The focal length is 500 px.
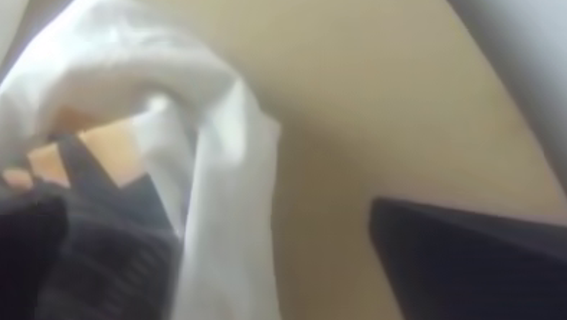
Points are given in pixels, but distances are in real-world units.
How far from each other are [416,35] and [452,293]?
0.297m

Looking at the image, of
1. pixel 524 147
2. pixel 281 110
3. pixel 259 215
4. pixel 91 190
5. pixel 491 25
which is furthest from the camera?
pixel 491 25

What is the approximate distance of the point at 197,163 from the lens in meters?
0.228

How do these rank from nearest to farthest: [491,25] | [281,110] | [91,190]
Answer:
[91,190]
[281,110]
[491,25]

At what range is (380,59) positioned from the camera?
13.00 inches

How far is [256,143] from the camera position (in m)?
0.249

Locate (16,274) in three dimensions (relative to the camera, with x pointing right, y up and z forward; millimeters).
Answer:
(-48, -23, 80)

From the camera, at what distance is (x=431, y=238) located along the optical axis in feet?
0.285

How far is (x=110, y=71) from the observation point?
0.758 feet

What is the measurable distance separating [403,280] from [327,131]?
0.679 ft

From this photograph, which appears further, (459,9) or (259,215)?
(459,9)

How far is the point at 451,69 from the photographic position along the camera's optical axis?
1.135 feet

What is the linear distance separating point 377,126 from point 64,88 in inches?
7.46

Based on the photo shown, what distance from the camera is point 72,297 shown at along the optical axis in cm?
18.1

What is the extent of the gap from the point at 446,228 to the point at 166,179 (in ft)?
0.525

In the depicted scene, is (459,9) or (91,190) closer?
(91,190)

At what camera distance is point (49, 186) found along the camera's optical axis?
0.210m

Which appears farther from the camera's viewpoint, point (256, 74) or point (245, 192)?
point (256, 74)

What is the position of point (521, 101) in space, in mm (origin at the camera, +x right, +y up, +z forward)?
(295, 61, 557)

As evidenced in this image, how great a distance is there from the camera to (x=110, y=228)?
0.196 metres

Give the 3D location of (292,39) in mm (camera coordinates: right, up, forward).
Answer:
(7, 78, 317)

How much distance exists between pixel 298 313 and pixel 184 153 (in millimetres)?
106

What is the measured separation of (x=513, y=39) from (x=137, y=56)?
466mm
